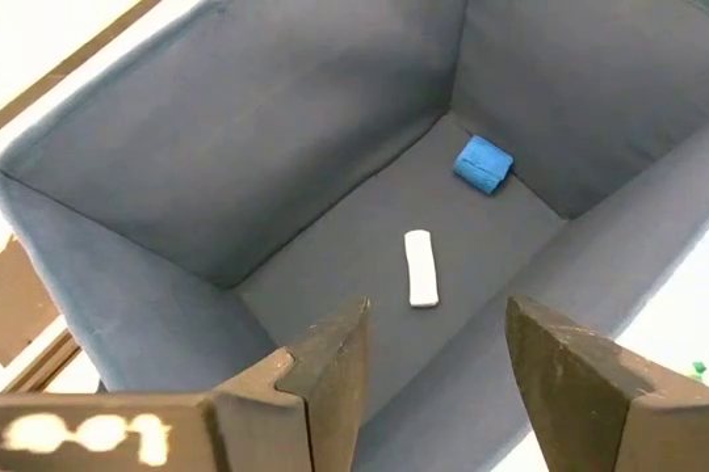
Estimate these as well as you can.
As the camera sees it, are both 'the gripper isn't left of the blue block @ <483, 163>' and 'the blue block @ <483, 163> isn't right of the gripper' true?

no

If this image is rotated 90 degrees clockwise, would the blue block @ <483, 163> end up above or below the gripper?

below

